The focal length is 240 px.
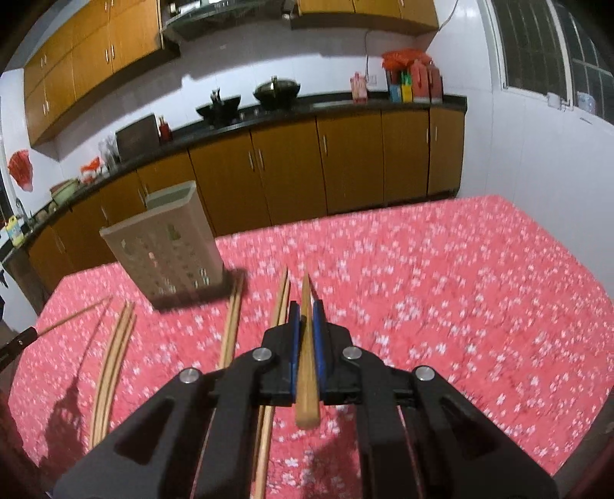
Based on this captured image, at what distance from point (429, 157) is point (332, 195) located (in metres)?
0.777

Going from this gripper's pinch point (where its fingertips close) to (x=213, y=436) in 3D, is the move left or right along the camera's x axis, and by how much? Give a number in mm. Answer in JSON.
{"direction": "left", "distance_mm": 23}

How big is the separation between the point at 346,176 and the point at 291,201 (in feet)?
1.253

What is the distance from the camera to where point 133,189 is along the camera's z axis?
1173 mm

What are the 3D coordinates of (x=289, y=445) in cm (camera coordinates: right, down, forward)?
(-1.3, 16.1, 14.5)

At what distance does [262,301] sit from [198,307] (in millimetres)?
91

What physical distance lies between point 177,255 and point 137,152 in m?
1.905

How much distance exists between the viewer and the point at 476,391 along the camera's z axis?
14.5cm

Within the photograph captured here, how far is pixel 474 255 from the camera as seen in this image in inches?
11.56

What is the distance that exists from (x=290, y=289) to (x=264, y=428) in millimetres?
174

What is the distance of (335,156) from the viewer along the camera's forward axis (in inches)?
52.91

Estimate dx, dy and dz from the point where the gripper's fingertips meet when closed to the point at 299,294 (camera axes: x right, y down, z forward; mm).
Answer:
(-10, 18, 158)

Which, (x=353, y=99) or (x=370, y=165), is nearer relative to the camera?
(x=370, y=165)

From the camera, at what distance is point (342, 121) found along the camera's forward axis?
1223 millimetres

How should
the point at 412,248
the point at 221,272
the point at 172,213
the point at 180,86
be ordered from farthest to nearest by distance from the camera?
the point at 180,86
the point at 412,248
the point at 221,272
the point at 172,213

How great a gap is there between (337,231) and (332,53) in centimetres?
182.5

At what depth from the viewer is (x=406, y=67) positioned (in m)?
1.297

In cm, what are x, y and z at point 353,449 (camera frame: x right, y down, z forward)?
(3.8, 15.9, 13.5)

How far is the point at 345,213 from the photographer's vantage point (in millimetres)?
1594

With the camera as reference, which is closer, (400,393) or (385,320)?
(400,393)

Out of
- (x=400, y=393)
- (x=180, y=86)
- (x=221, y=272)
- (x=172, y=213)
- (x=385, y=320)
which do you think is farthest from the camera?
(x=180, y=86)

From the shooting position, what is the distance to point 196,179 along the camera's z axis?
1.254m

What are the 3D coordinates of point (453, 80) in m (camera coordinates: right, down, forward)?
(1.142, -1.315, 1.199)

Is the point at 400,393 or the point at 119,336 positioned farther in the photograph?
the point at 119,336

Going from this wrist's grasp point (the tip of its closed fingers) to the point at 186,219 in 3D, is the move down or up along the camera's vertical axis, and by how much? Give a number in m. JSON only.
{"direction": "up", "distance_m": 0.069}

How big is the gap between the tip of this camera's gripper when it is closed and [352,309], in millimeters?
141

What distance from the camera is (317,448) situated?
0.461ft
